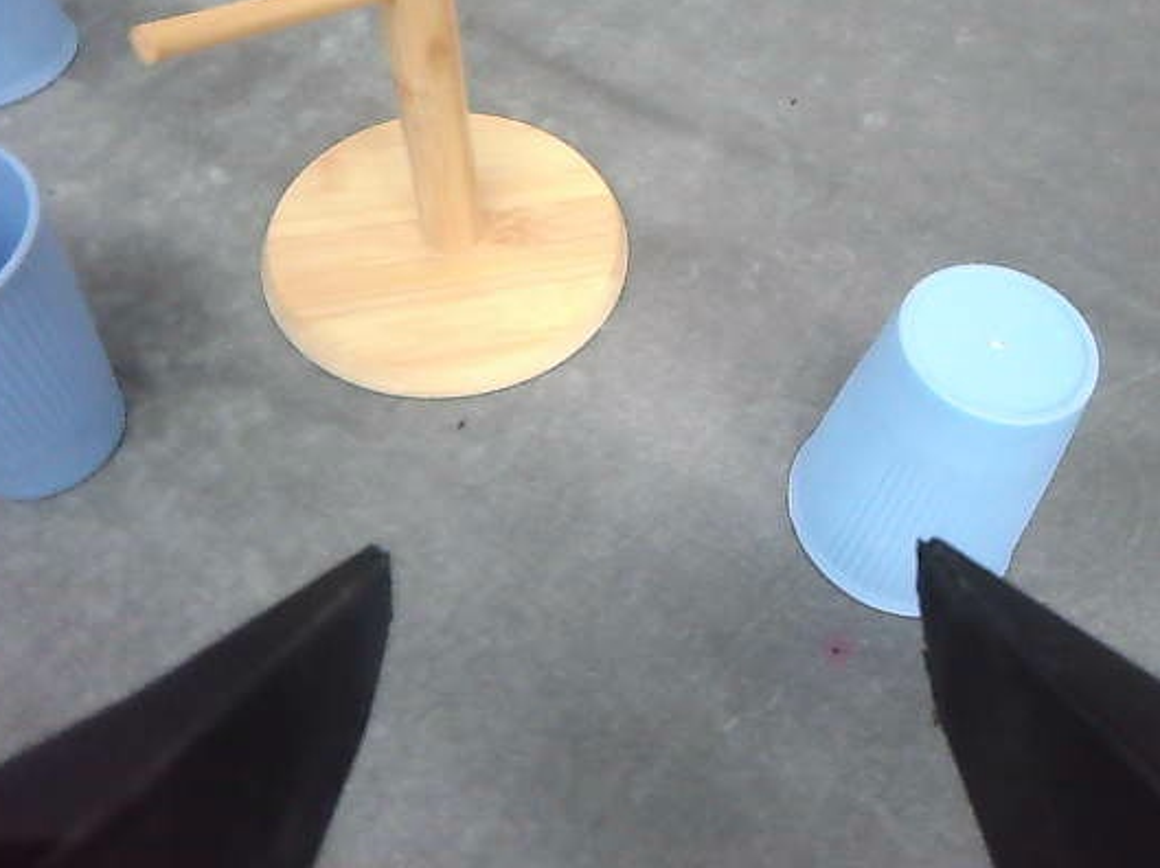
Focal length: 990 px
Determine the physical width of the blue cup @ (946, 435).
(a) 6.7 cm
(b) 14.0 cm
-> (a)
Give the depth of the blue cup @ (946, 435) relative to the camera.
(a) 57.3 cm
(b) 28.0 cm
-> (b)
